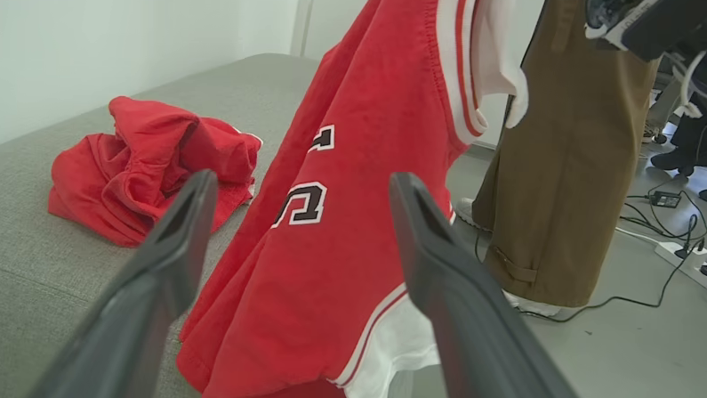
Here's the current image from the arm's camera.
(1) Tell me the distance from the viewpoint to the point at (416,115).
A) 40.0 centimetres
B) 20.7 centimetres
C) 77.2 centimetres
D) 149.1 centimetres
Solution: B) 20.7 centimetres
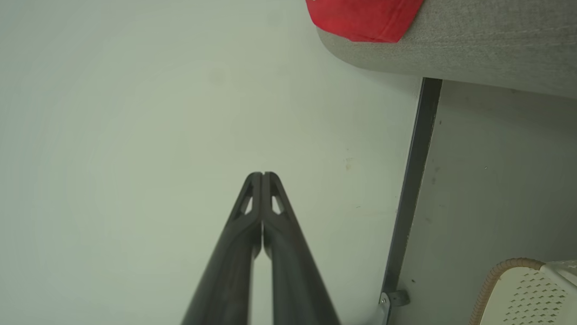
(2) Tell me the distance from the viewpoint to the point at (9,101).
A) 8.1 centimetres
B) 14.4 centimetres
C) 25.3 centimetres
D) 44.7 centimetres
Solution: D) 44.7 centimetres
